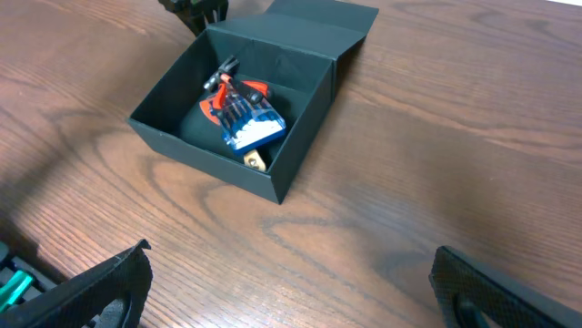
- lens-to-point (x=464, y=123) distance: 40.4 cm.
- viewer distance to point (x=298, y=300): 31.1 cm.
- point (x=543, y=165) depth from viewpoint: 36.4 cm.
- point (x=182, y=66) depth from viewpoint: 40.6 cm.
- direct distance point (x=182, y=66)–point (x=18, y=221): 29.4 cm.
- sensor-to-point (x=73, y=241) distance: 36.2 cm.
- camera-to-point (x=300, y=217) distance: 35.5 cm.
